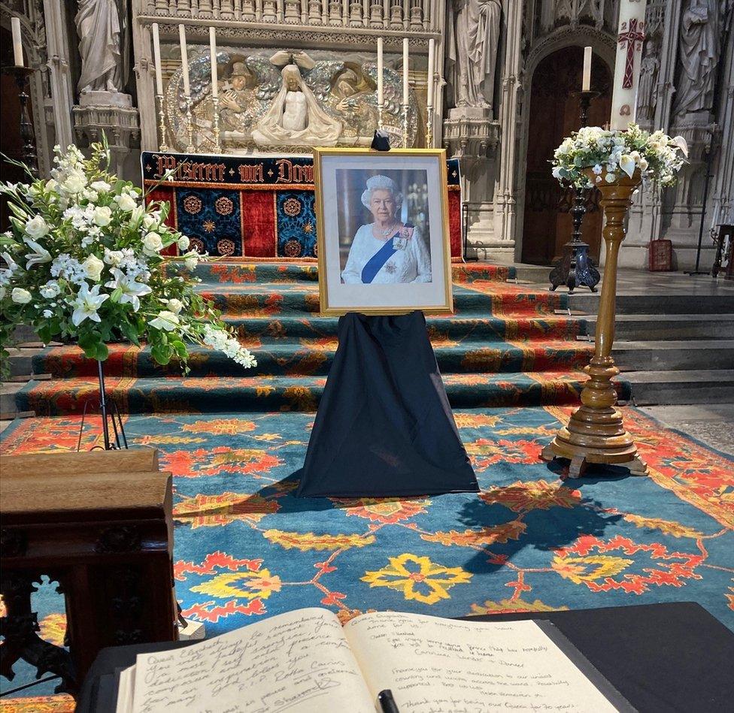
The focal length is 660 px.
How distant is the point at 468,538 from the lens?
109 inches

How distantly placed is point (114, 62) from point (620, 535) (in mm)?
7403

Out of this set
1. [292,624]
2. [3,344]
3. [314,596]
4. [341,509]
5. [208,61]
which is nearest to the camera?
[292,624]

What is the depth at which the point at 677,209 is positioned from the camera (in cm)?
895

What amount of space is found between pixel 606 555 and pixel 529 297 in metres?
3.36

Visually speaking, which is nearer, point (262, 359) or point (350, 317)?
point (350, 317)

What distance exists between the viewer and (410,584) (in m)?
2.41

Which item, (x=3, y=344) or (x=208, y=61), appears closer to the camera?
(x=3, y=344)

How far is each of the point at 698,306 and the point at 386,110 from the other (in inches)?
171

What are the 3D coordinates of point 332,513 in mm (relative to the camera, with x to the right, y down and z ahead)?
(-159, 715, 2982)

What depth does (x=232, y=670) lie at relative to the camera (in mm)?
826

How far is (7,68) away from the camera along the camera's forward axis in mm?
5000

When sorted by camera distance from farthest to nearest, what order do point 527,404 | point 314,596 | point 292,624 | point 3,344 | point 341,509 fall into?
point 527,404
point 341,509
point 314,596
point 3,344
point 292,624

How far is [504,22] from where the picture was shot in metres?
8.30

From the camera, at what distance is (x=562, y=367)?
5.11m

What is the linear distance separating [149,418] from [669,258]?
7.26 meters

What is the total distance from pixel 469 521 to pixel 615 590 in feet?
2.29

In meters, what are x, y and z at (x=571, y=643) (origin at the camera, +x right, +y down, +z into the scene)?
(0.29, 0.40, 0.92)

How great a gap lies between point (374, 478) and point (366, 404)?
360mm

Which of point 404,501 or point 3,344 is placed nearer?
point 3,344

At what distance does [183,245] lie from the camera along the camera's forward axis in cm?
219

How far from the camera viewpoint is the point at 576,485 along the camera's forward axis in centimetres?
333

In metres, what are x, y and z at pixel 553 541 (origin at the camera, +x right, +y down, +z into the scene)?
(0.79, 0.78, 2.76)
